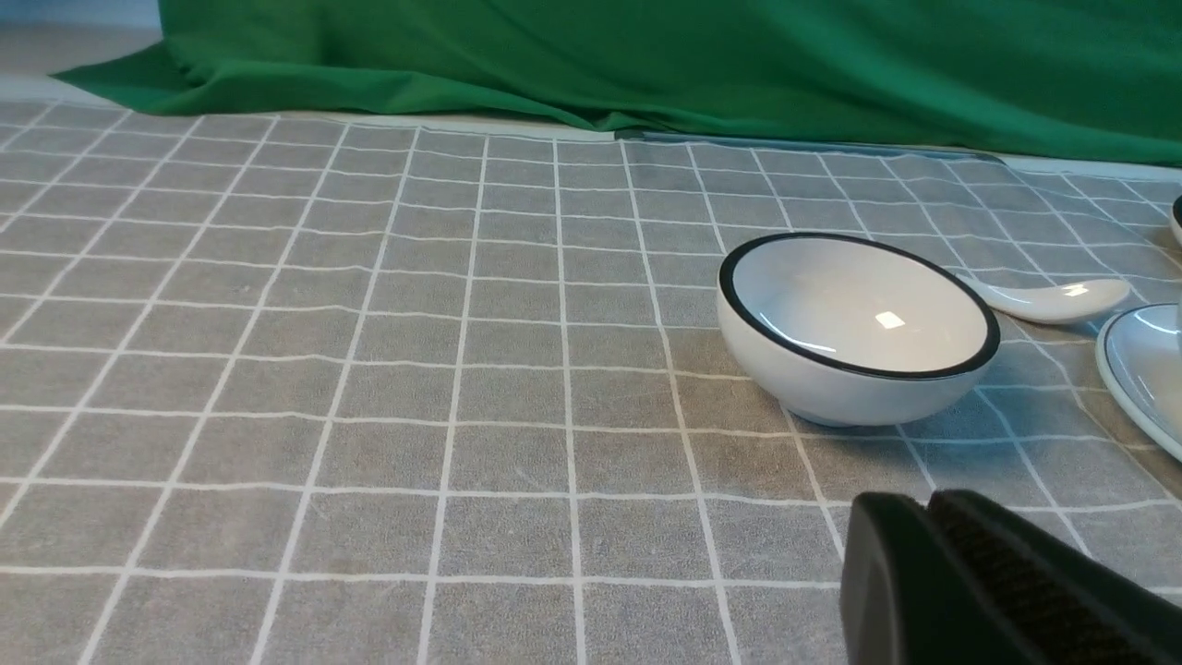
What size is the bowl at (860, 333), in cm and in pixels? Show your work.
Actual size ≈ 10.9 cm
Edges: (721, 329), (998, 329)
Size in the image = 998 - 721 = 277 px
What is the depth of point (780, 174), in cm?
56.5
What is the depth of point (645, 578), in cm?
28.1
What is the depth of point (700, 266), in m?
0.458
